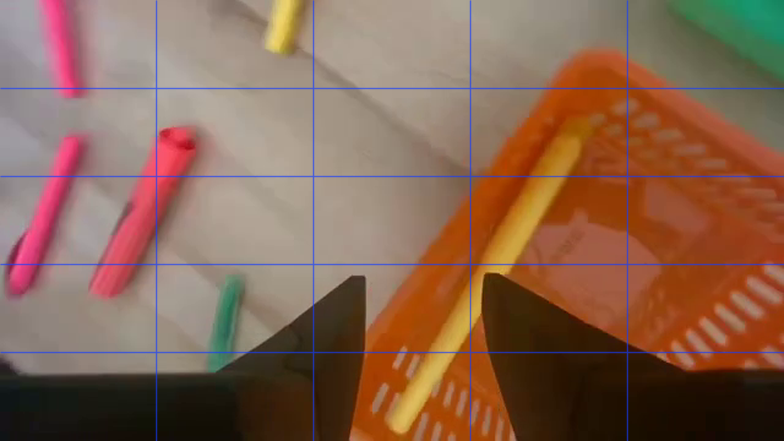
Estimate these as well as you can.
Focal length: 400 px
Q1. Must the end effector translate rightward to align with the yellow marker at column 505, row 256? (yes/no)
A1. Yes

